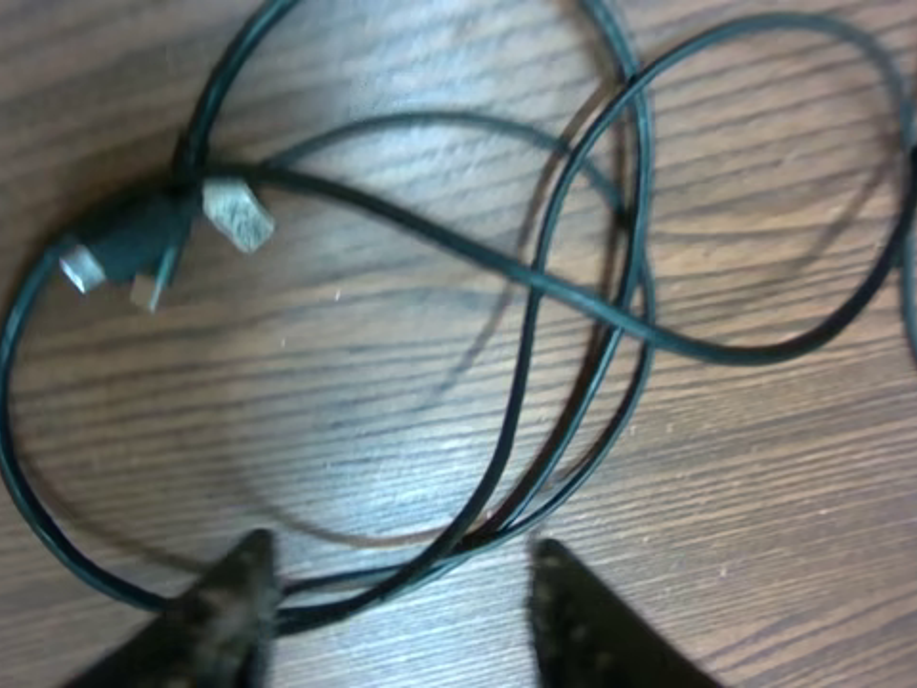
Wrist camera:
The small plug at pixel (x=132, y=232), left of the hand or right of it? Left!
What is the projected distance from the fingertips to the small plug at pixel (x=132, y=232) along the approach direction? About 6.2 cm along the axis.
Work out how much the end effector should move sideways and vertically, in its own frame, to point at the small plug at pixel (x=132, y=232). Move the gripper 6.1 cm left and 3.5 cm up.
